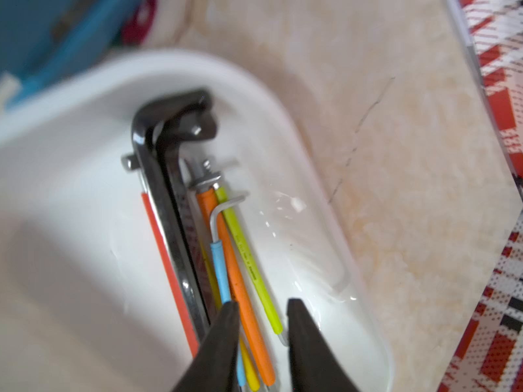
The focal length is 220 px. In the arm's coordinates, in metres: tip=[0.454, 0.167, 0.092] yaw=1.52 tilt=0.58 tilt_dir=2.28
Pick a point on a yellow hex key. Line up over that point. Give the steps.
Yellow hex key: pixel (235, 229)
Going straight down, the gripper lands at: (225, 269)
Gap right in the picture ≈ 0.010 m
Gap up in the picture ≈ 0.024 m
Picture right, in the arm's axes = (cos(yaw), sin(yaw)) = (cos(1.52), sin(1.52)) = (0.051, 0.999)
Picture up, in the arm's axes = (-sin(yaw), cos(yaw)) = (-0.999, 0.051)
Move = gap right × picture right + gap up × picture up = 0.010 × (0.051, 0.999) + 0.024 × (-0.999, 0.051) = (-0.023, 0.011) m
Target = tip + move = (0.454, 0.167) + (-0.023, 0.011) = (0.431, 0.178) m
Distance to move = √((-0.023)² + 0.011²) = 0.025 m
Lined up already (within 0.02 m)? 0.025 ≥ 0.02, so no
